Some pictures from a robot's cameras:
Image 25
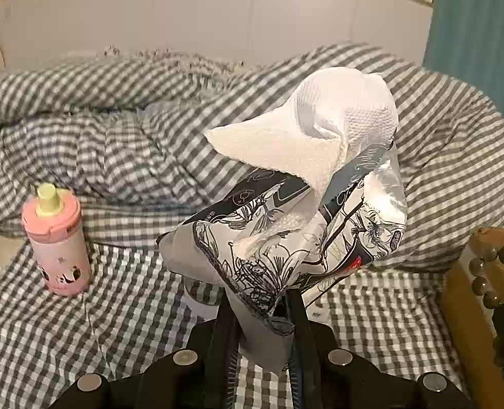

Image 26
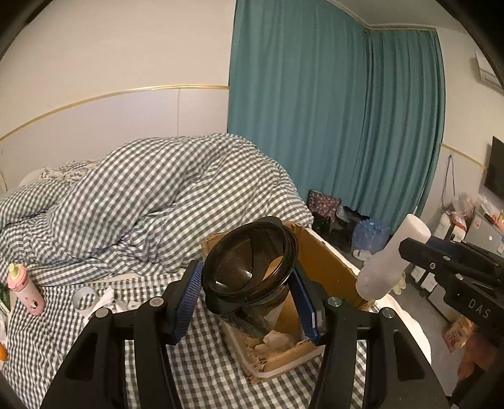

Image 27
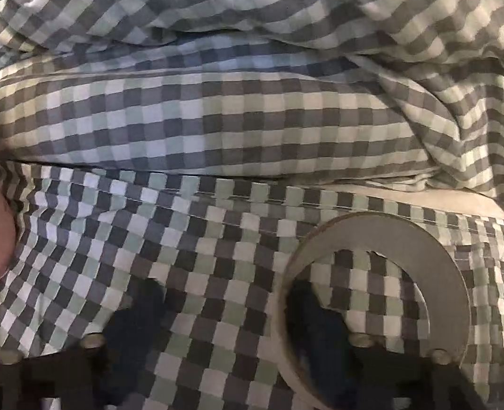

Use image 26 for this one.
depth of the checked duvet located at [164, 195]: 438 mm
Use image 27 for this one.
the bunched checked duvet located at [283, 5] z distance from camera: 95 mm
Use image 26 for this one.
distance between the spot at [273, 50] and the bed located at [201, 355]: 1710 mm
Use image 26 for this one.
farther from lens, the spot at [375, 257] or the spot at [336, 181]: the spot at [336, 181]
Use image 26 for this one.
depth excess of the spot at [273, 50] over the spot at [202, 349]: 739 mm
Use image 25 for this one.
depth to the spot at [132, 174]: 412 mm
